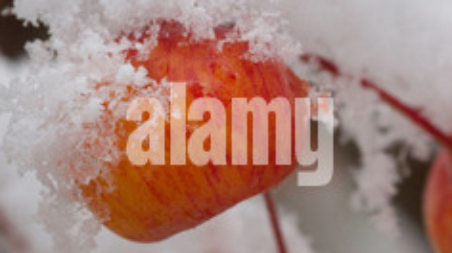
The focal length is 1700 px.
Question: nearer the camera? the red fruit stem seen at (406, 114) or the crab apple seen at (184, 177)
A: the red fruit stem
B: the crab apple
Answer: B

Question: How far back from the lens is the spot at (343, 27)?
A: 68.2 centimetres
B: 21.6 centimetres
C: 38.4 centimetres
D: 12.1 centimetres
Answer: B

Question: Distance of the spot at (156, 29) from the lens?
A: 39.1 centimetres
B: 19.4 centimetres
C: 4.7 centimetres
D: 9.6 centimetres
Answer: B

